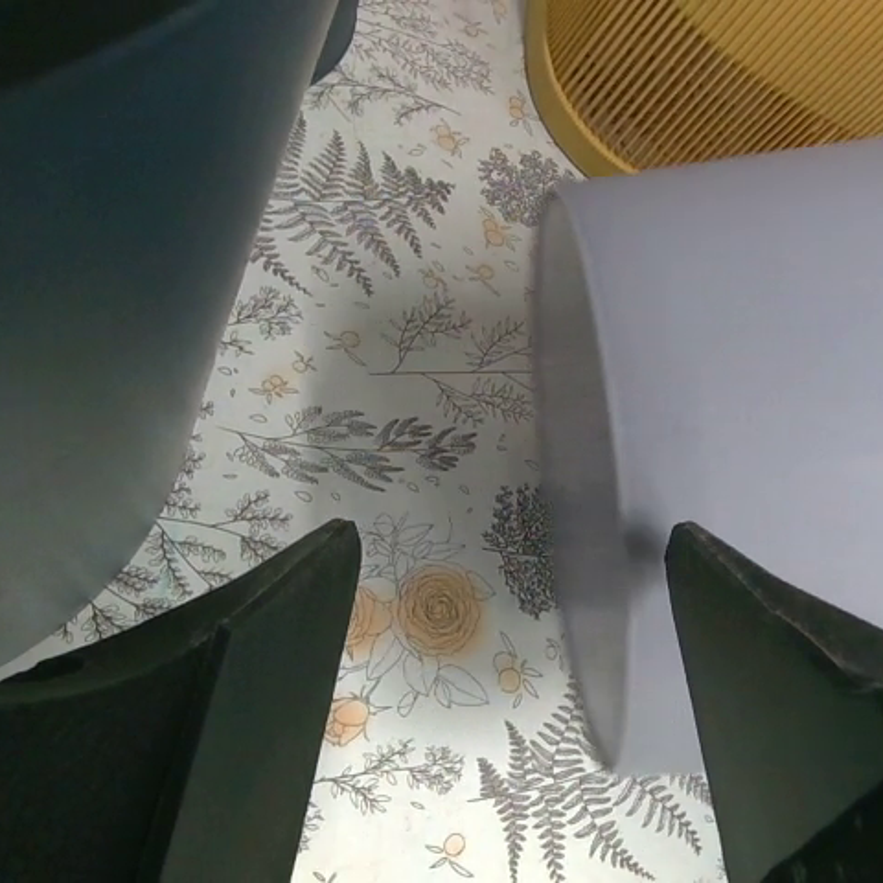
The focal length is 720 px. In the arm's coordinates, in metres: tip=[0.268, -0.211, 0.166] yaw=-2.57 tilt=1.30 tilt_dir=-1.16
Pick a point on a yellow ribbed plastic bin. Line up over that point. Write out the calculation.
Yellow ribbed plastic bin: at (644, 83)
Where the gripper would land: (313, 630)
Offset right in the image ≈ 0.131 m
Offset up in the image ≈ 0.295 m
Image right, in the arm's axes = (cos(yaw), sin(yaw)) = (cos(-2.57), sin(-2.57)) = (-0.841, -0.541)
Image up, in the arm's axes = (-sin(yaw), cos(yaw)) = (0.541, -0.841)
Move = offset right * image right + offset up * image up = 0.131 * (-0.841, -0.541) + 0.295 * (0.541, -0.841) = (0.049, -0.319) m
Target = tip + move = (0.268, -0.211) + (0.049, -0.319) = (0.317, -0.530) m
Length of the move = sqrt(0.049^2 + (-0.319)^2) = 0.323 m
Already lined up (within 0.02 m)? 0.323 >= 0.02, so no
